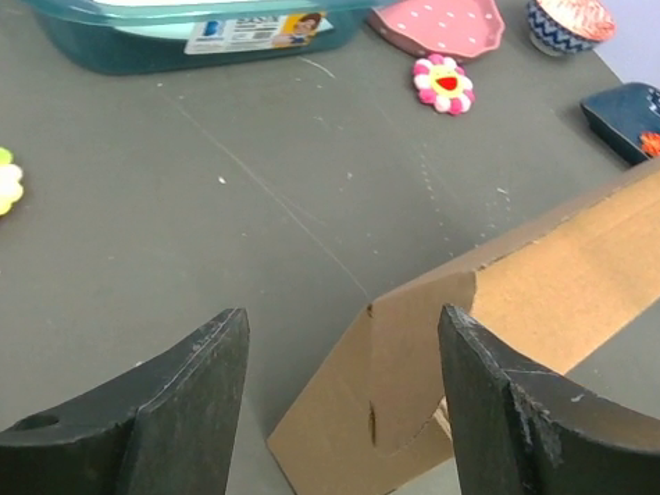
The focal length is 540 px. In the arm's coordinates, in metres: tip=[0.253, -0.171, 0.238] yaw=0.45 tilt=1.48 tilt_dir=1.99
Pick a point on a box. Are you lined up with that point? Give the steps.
Box: at (563, 281)
Spot straight below the gripper: (226, 483)
Offset right in the image: about 0.113 m
Offset up in the image: about 0.055 m
Image right, in the arm's axes = (cos(yaw), sin(yaw)) = (cos(0.45), sin(0.45)) = (0.900, 0.435)
Image up, in the arm's axes = (-sin(yaw), cos(yaw)) = (-0.435, 0.900)
Move = offset right * image right + offset up * image up = 0.113 * (0.900, 0.435) + 0.055 * (-0.435, 0.900) = (0.078, 0.099) m
Goal = tip + move = (0.253, -0.171) + (0.078, 0.099) = (0.331, -0.072) m
Length of the move = sqrt(0.078^2 + 0.099^2) = 0.126 m
Lined up (within 0.02 m)? 0.126 >= 0.02, so no
